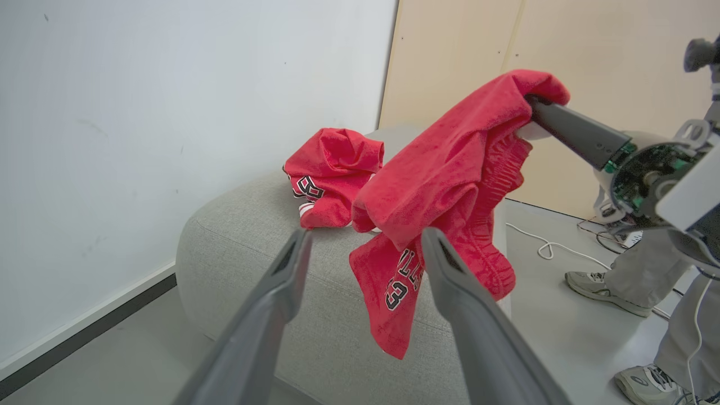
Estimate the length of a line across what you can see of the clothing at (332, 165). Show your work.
Real size ≈ 15.9 cm
Opposite edges: (300, 223), (352, 130)
Size in pixels = √((352 - 300)² + (223 - 130)²) = 107 px
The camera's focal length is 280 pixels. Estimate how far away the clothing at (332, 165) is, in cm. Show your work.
Distance from the camera = focal length · real size / size in pixels = 280 · 15.9 / 107 = 41.6 cm
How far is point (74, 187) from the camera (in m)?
0.465
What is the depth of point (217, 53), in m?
0.632
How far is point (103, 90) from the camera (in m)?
0.460
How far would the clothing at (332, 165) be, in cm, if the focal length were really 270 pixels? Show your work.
Distance from the camera = focal length · real size / size in pixels = 270 · 15.9 / 107 = 40.1 cm
